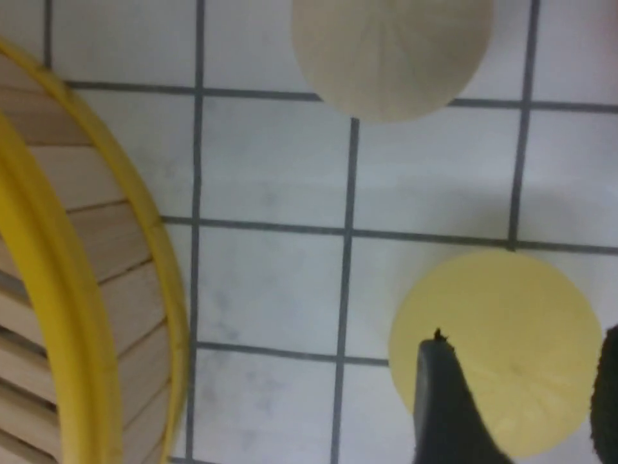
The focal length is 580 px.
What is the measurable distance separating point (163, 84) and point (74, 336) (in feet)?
0.28

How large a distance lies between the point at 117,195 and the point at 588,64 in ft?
0.43

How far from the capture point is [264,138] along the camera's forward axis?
171mm

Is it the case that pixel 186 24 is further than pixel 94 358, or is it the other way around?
pixel 186 24

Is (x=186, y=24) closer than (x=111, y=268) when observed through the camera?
No

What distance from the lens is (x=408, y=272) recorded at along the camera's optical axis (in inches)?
6.68

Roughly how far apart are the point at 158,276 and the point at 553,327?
0.352 feet

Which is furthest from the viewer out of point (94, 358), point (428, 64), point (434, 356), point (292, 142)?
point (292, 142)

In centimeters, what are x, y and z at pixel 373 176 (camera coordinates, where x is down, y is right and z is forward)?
(-1.6, 1.9, 16.8)

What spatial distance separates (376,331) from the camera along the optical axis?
17.1cm

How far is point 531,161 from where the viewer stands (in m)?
0.16

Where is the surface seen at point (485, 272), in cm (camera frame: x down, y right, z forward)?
(1.1, 4.6, 15.2)

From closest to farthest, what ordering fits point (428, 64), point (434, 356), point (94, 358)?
point (434, 356)
point (94, 358)
point (428, 64)

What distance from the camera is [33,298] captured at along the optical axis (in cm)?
11.9

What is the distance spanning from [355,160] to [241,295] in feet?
0.17

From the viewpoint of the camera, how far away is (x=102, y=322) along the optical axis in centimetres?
12.9

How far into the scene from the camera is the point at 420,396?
93 millimetres

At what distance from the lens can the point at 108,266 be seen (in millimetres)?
143

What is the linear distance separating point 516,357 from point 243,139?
0.10 m

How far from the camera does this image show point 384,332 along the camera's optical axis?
0.17 meters

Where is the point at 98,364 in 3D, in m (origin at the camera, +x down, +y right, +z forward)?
(0.029, -0.046, 0.126)

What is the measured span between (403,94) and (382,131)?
0.02 m

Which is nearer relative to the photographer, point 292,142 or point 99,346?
point 99,346
